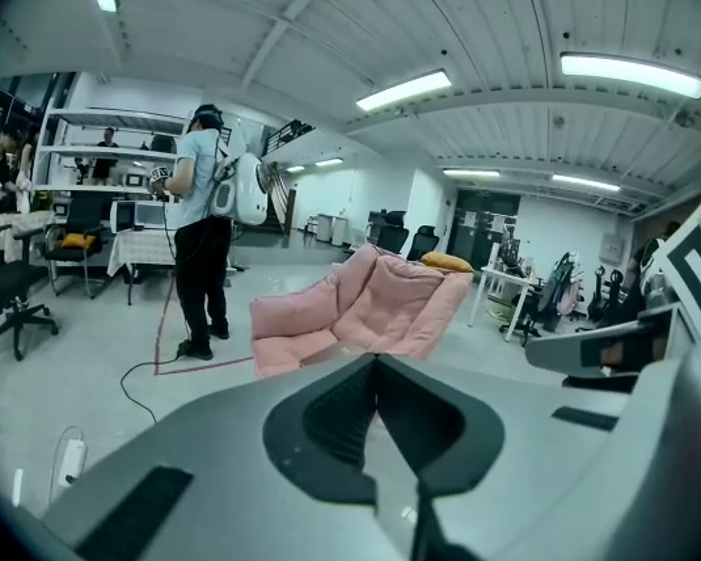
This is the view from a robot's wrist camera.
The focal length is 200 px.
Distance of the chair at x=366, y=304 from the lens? 0.961 m
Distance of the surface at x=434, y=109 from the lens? 1.914 m
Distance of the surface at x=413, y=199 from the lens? 3.756 m
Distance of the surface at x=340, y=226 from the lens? 4.586 m
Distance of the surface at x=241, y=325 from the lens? 1.582 m
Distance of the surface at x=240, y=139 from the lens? 3.723 m
